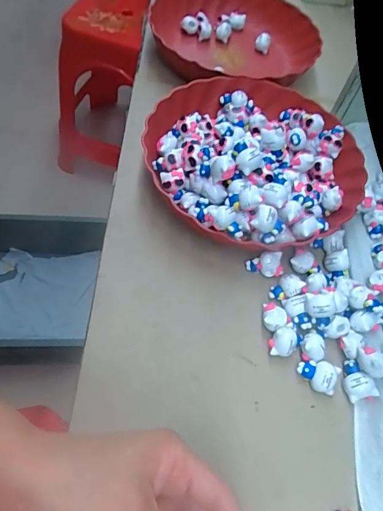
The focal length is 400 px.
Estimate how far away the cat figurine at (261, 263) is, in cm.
40.1
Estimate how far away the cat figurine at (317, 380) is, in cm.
34.8
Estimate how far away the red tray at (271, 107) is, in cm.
44.6
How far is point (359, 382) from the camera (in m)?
0.338
